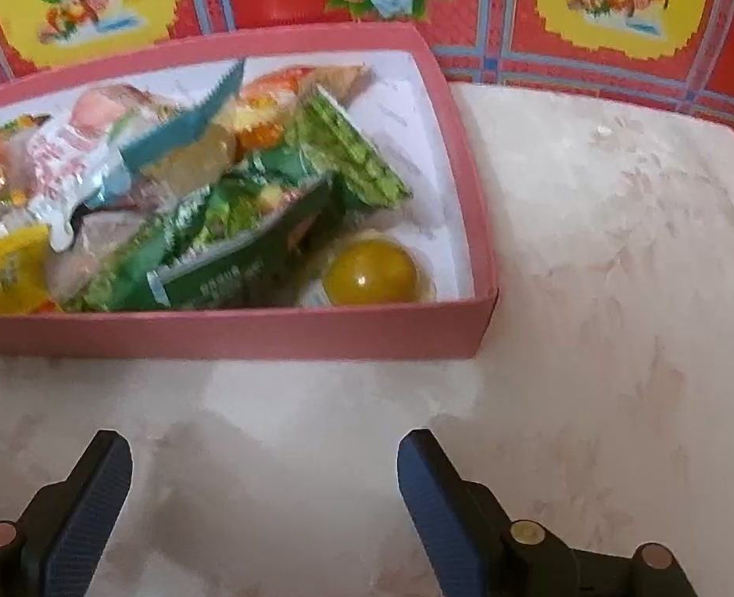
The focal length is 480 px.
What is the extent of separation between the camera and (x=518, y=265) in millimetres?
168

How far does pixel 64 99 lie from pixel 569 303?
0.281 meters

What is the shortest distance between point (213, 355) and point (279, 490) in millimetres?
45

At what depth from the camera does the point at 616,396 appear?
0.138 meters

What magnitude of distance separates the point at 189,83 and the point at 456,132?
0.506 feet

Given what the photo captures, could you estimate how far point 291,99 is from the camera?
0.172 meters

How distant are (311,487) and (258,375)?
3.8 centimetres

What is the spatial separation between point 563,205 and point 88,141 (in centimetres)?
19.5

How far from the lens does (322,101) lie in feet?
0.516

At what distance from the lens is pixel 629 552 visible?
0.109 meters

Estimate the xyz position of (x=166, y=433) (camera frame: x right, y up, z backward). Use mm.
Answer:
(-58, -40, -128)

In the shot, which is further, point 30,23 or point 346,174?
point 30,23

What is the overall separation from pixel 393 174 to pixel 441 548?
10.0cm

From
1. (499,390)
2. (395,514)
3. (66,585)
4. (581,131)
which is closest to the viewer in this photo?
(66,585)

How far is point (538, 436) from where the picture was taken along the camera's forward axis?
0.131 m

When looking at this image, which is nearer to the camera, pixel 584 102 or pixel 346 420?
pixel 346 420

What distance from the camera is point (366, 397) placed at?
13.7 cm

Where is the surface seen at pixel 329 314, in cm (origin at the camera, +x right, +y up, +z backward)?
(-0.9, -0.4, -11.9)

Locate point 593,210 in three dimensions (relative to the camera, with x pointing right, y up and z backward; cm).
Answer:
(9.7, 3.6, -18.5)

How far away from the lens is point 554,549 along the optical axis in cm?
7.2

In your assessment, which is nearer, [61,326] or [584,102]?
[61,326]

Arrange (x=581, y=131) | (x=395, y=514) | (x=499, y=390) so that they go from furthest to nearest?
(x=581, y=131), (x=499, y=390), (x=395, y=514)

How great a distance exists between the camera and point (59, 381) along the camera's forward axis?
135mm
